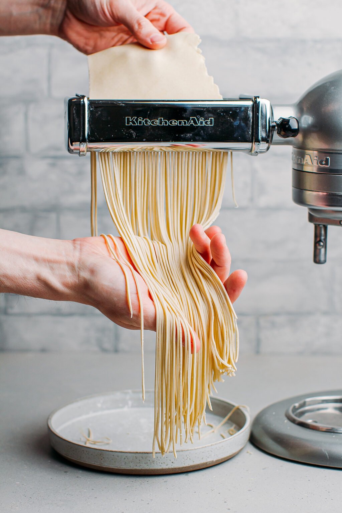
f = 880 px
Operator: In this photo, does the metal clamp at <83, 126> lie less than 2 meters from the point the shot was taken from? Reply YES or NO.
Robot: YES.
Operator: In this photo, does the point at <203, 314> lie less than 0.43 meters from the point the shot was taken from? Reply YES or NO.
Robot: NO.
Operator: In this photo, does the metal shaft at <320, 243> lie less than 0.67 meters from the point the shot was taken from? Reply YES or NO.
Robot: NO.
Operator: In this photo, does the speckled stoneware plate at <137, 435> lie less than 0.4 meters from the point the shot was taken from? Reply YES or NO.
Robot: NO.
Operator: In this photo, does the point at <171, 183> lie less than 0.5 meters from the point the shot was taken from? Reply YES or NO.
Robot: NO.
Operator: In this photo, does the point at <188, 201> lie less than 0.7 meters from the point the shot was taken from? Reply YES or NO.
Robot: NO.
